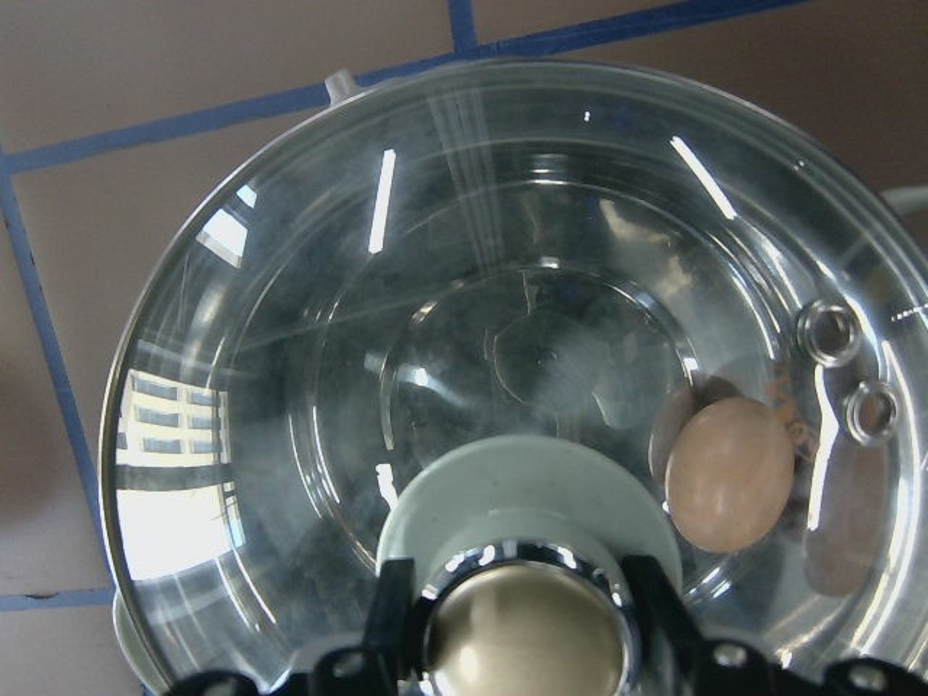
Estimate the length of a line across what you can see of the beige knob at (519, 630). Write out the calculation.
Physical span ≈ 3.6 cm
Opposite edges: (432, 630), (616, 630)
Span in pixels = 616 - 432 = 184 px
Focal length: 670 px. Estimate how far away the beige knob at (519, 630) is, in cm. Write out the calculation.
Distance from the camera = focal length × physical span / span in pixels = 670 × 3.6 / 184 = 13.1 cm
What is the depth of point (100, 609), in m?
0.383
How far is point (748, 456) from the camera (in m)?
0.236
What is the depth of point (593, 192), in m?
0.227
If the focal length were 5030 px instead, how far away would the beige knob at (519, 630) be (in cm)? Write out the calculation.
Distance from the camera = focal length × physical span / span in pixels = 5030 × 3.6 / 184 = 98.4 cm
